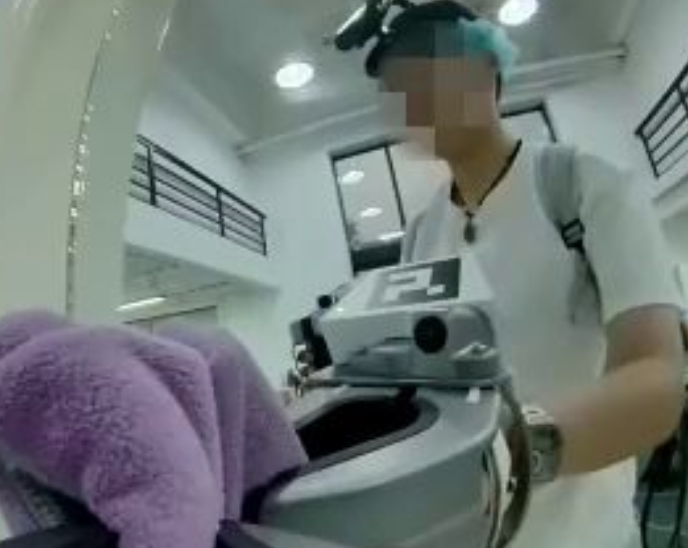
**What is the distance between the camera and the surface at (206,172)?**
approximately 491.7 centimeters

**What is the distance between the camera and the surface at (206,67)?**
approximately 453.0 centimeters

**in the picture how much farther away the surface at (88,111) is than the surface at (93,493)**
approximately 6.0 centimeters

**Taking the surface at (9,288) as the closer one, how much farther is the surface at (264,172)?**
approximately 626.0 centimeters

